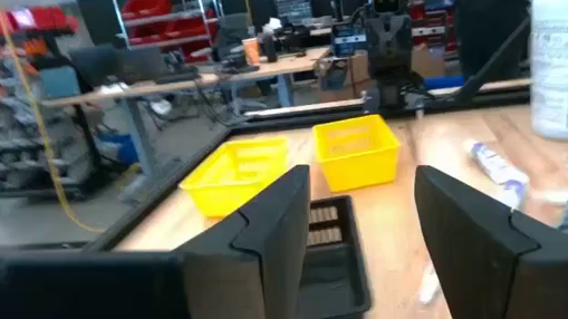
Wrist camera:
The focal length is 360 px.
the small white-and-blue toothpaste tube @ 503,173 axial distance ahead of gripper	12.6 inches
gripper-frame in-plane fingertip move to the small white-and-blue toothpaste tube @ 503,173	8.3 inches to the right, 6.6 inches down
